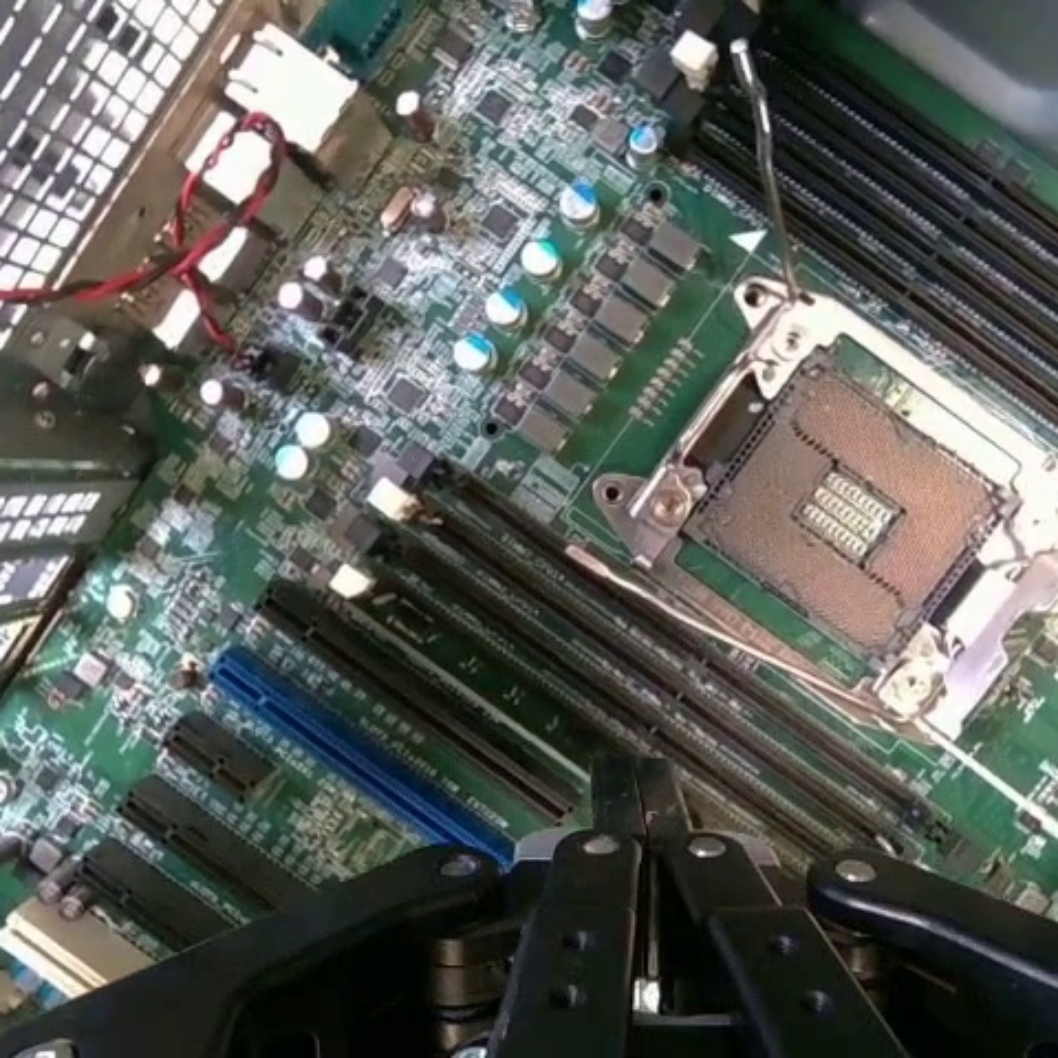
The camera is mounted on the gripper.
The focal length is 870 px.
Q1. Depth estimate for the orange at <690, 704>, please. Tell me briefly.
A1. I can't find the orange in this picture.

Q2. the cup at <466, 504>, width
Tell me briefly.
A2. This photo doesn't show any cup.

